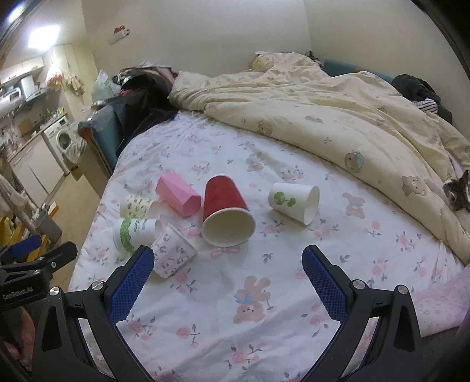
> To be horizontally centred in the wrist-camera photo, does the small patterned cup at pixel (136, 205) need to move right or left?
right
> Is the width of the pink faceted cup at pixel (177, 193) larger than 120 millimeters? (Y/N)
N
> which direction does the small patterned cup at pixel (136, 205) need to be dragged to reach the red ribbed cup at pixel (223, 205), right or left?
right
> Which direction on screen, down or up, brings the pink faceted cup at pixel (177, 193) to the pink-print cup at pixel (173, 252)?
down
